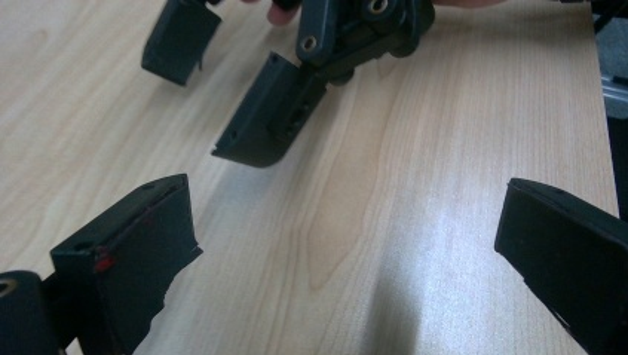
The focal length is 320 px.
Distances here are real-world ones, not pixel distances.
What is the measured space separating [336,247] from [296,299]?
28mm

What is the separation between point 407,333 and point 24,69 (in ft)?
0.85

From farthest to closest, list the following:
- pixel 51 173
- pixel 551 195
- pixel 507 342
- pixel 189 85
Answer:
pixel 189 85 → pixel 51 173 → pixel 507 342 → pixel 551 195

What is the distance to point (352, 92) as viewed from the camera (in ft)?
0.62

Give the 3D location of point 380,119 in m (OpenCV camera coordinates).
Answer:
(0.037, -0.032, 0.179)

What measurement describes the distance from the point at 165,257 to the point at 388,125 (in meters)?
0.14

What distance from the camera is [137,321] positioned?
0.07 metres

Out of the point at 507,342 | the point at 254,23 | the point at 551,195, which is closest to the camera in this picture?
the point at 551,195

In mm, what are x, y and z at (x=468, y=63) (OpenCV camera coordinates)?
(97, -72, 201)

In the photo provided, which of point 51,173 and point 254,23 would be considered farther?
point 254,23

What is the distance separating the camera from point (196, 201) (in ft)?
0.50

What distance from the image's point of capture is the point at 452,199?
15.5 cm

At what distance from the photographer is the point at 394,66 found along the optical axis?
19.9cm

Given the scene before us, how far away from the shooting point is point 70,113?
18.0 cm

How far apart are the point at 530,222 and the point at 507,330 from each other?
0.239 ft

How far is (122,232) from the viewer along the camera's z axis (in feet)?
0.20

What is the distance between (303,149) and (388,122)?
50mm

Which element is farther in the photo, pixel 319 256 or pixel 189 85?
pixel 189 85

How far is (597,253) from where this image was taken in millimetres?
63

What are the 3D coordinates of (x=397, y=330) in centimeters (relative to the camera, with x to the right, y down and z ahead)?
(3.3, 6.0, 12.6)

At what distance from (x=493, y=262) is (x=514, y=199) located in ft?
0.23

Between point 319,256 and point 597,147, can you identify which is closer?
point 319,256

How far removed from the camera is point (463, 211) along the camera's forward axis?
0.498 feet
